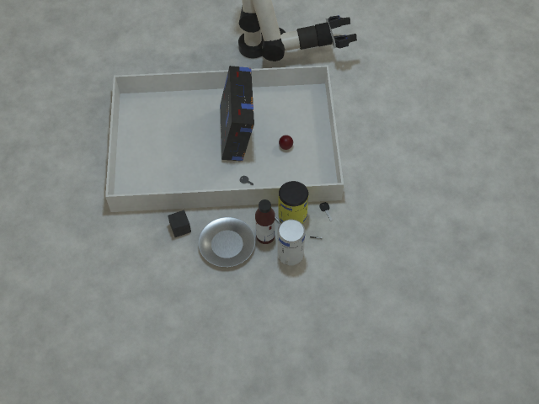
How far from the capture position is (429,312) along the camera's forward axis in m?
1.812

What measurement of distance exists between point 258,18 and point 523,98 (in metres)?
0.782

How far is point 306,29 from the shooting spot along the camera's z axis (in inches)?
83.60

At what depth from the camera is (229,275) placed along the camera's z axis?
1867mm

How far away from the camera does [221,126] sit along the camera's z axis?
81.87 inches

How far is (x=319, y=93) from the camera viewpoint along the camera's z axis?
2.167 m

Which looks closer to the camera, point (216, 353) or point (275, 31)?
point (216, 353)

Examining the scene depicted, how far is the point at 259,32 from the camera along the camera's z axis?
2187 millimetres

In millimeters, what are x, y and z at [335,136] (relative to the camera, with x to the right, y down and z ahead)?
(174, -172, 1995)

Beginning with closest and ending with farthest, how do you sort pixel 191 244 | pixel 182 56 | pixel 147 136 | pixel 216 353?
1. pixel 216 353
2. pixel 191 244
3. pixel 147 136
4. pixel 182 56

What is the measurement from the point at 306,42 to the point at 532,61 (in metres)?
0.679

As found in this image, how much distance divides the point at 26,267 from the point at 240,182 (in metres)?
0.582

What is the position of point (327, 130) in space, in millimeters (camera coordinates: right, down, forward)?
(160, -199, 2097)

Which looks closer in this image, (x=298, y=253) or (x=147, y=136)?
(x=298, y=253)

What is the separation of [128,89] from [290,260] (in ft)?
2.350

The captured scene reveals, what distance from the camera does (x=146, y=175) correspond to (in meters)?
2.022

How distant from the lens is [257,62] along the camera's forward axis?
2233mm
